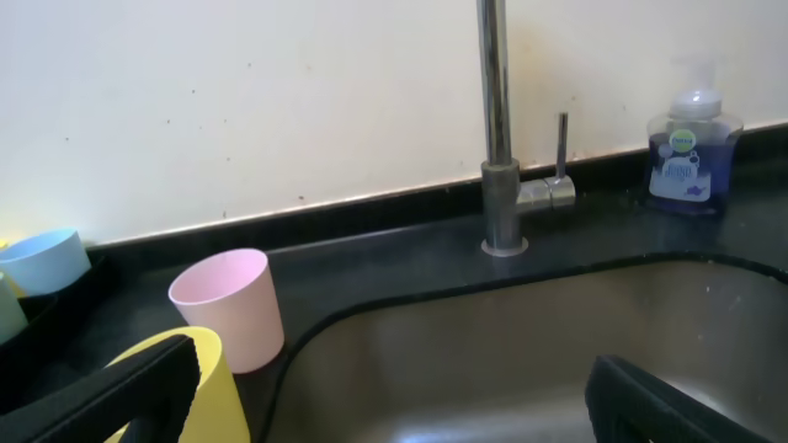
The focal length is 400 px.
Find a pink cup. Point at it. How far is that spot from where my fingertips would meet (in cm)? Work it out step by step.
Where the fingertips would meet: at (393, 349), depth ≈ 9.9 cm
Pink cup: at (234, 295), depth ≈ 29.0 cm
Forward = object depth - fingertip depth = 29.0 - 9.9 = 19.1 cm
Right of the fingertips ≈ -11.4 cm
Down from the fingertips ≈ 2.0 cm
Total distance = √(forward² + right² + down²) = √(19.1² + (-11.4)² + 2.0²) = 22.3 cm
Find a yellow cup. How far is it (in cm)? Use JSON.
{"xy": [214, 423], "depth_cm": 21.8}
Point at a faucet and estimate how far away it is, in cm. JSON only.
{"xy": [515, 198], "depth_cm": 39.0}
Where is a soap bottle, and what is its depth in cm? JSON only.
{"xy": [693, 133], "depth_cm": 39.2}
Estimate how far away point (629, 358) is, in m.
0.39
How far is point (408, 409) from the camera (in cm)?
39.2
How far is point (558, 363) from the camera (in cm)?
39.3
